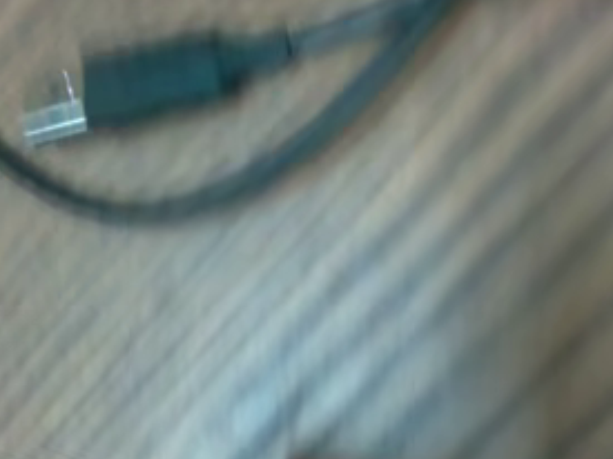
A string stretched from the point at (400, 239) to the point at (357, 328) would measure 1.6 cm.
The point at (375, 321) lies at roughly 12.0 cm from the camera.
The point at (375, 321) lies at a distance from the point at (377, 391) of about 1.1 cm.
Relative to the camera, the point at (400, 239) sits at a depth of 12.1 cm.
From the look of it, the point at (458, 241) is 11.9 cm from the camera.
